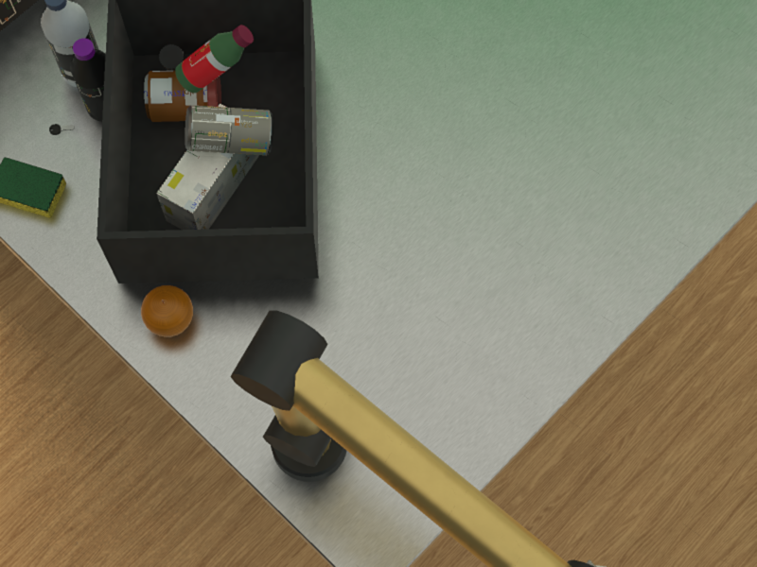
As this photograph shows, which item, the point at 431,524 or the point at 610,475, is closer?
the point at 431,524

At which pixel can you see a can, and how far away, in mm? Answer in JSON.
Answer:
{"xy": [229, 130], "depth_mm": 1972}

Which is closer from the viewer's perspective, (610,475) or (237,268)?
(237,268)

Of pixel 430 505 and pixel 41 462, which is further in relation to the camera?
pixel 41 462

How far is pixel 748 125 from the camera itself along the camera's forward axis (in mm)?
2157

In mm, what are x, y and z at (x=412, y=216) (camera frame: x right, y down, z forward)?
(51, -102, 2100)

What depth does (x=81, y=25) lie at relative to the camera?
6.729 feet

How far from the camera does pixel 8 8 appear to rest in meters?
2.46

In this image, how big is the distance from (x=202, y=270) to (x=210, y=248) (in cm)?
8.8

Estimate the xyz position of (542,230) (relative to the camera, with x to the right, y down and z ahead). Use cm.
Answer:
(25.0, -8.1, 209.2)

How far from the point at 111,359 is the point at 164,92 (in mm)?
906

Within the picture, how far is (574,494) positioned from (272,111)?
1061 millimetres

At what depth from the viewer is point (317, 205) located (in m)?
2.10

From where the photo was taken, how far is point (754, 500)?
273.7 centimetres

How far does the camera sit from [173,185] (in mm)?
2004

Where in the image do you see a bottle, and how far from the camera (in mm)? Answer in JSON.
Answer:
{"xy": [64, 32], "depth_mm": 2040}

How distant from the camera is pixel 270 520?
2723mm

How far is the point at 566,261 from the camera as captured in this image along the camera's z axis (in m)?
2.07

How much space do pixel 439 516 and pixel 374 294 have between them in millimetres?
528
